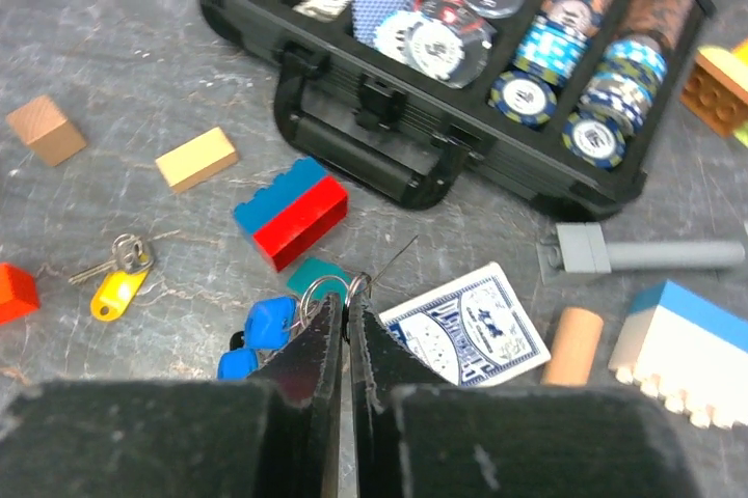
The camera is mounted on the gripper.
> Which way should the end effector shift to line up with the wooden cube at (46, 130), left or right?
left
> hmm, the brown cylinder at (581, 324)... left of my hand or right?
right
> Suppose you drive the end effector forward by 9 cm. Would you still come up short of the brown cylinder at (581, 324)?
no
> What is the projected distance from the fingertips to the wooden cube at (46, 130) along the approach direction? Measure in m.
about 0.166 m
